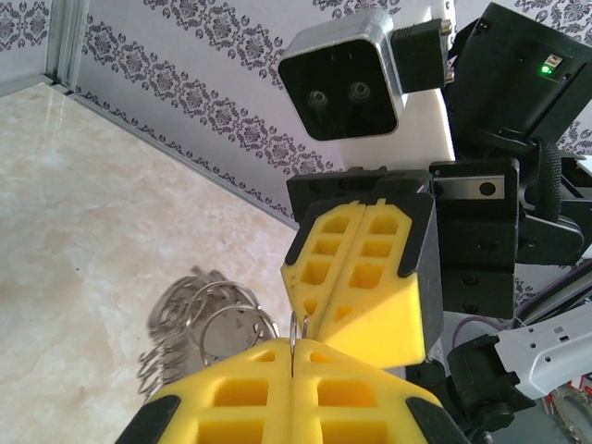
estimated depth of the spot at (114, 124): 60 centimetres.
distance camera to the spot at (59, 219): 43 centimetres.
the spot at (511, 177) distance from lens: 14 centimetres.
